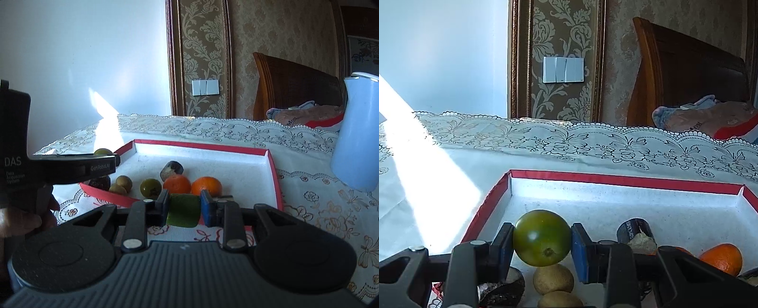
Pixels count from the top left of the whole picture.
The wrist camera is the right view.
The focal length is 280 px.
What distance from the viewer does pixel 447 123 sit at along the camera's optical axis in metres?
0.585

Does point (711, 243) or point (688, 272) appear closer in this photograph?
point (688, 272)

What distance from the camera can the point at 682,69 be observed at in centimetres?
133.3

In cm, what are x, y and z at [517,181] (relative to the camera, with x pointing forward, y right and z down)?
(32.1, -5.9, 3.2)

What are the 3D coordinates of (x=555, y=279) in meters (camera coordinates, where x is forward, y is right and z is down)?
(0.185, -0.008, 0.089)

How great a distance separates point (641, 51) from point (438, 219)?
4.067ft

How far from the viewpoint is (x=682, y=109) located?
52.05 inches

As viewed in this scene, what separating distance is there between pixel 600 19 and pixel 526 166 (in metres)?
0.807

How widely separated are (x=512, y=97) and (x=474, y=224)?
675mm

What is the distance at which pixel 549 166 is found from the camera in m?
0.418

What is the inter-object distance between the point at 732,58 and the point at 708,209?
223.2 cm

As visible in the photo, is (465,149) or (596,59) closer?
(465,149)

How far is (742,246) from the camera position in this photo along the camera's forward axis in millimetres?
259

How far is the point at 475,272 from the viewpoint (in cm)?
7.8

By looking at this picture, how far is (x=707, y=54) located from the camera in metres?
1.592

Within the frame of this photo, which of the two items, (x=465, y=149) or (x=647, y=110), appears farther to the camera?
(x=647, y=110)

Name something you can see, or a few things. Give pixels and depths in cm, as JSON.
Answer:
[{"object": "red-rimmed white tray", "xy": [619, 180], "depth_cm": 32.5}, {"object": "dark fruit", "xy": [633, 230], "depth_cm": 23.3}, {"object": "orange", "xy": [723, 260], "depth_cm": 19.1}, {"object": "wooden headboard", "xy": [686, 71], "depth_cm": 136.2}, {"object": "round dark-green fruit", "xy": [541, 237], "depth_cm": 13.4}]

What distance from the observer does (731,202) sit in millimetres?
328
